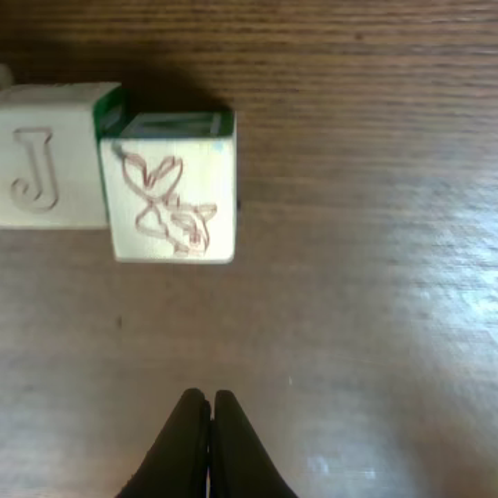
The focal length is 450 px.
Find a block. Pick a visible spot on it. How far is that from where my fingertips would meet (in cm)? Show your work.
Where the fingertips would meet: at (205, 412), depth ≈ 9.5 cm
Block: at (169, 151), depth ≈ 10.0 cm
Ahead = object depth - fingertip depth = 10.0 - 9.5 = 0.5 cm
Right of the fingertips ≈ -0.8 cm
Down from the fingertips ≈ -5.6 cm
Total distance = √(ahead² + right² + down²) = √(0.5² + (-0.8)² + (-5.6)²) = 5.7 cm
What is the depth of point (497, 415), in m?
0.17
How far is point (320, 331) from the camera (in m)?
0.16
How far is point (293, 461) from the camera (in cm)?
18.7
